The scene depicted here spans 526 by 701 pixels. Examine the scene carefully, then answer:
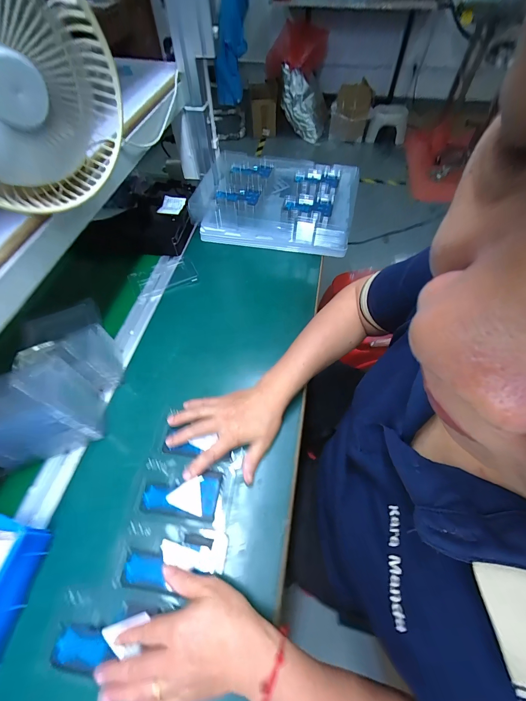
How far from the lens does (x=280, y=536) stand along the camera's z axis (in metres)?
0.365

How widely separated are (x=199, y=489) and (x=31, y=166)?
415 millimetres

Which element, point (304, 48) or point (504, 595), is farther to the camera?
point (304, 48)

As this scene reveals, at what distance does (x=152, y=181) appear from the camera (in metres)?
0.690

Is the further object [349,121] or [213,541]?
[349,121]

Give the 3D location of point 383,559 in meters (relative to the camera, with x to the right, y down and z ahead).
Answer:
(0.089, 0.155, 0.218)

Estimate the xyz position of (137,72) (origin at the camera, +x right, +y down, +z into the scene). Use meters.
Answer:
(-0.242, -0.535, 0.567)

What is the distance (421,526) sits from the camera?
169 mm

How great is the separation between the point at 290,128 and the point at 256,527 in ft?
8.120

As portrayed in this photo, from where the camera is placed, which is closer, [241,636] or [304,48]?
[241,636]

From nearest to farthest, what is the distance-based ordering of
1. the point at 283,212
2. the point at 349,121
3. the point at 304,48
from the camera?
the point at 283,212
the point at 304,48
the point at 349,121

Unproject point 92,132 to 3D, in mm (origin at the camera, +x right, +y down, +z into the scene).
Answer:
(-203, -260, 351)

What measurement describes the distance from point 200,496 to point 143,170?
2.540 feet

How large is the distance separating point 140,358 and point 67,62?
367 mm

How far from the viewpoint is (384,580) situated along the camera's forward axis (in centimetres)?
21.2

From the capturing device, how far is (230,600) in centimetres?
30.1

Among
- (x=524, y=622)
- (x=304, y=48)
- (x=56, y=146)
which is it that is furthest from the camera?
(x=304, y=48)

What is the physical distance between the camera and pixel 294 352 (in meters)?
0.437

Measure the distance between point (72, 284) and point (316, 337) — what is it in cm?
63.1

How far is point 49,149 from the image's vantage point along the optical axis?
32.3 cm

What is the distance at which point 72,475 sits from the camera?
0.399 meters

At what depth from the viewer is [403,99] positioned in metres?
2.030

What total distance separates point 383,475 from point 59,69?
500 mm
